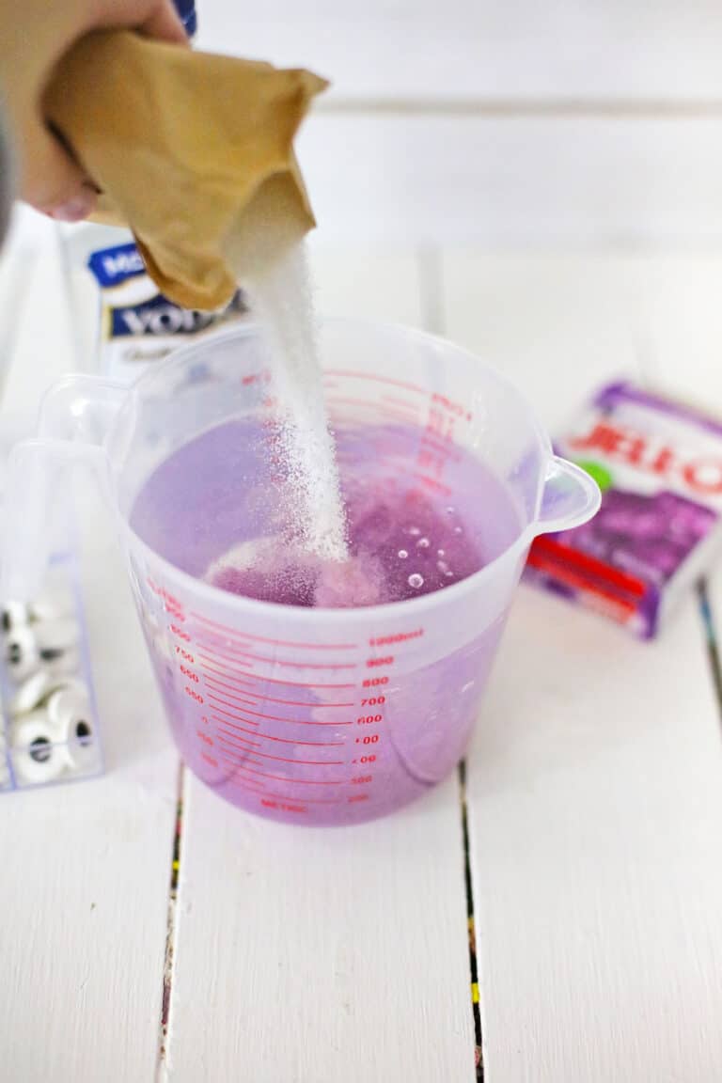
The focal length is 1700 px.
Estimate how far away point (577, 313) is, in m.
0.83
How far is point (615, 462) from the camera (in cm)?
72.7
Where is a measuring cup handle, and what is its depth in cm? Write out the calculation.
Pixel: (80, 410)
Endpoints: (38, 425), (127, 392)
Size in pixels = sqrt((127 - 38)**2 + (425 - 392)**2) = 95 px
Physical size ~ 3.3 cm
Distance from the camera = focal length * physical size / size in pixels = 1700 * 3.3 / 95 = 59.1 cm
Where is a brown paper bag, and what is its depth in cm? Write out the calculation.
Pixel: (186, 156)
Endpoints: (85, 39), (275, 258)
Size in pixels = sqrt((275 - 85)**2 + (258 - 39)**2) = 290 px
Physical size ~ 8.8 cm
Distance from the camera = focal length * physical size / size in pixels = 1700 * 8.8 / 290 = 51.6 cm
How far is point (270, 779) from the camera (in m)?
0.58
